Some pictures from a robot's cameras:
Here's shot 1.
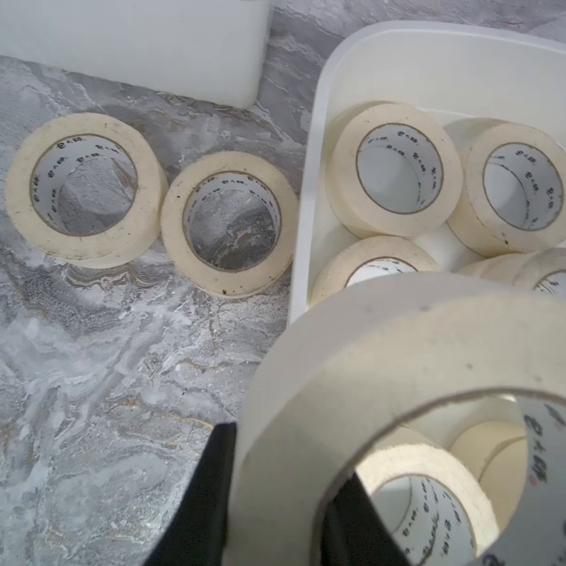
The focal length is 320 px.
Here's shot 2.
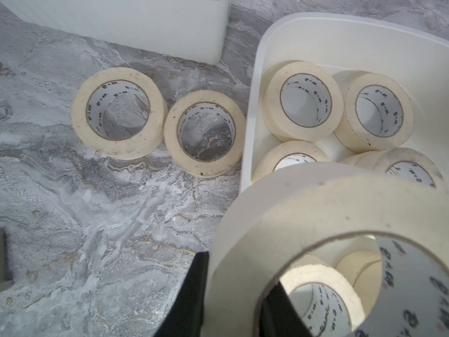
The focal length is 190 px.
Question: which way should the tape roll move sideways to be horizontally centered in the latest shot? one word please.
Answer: Right.

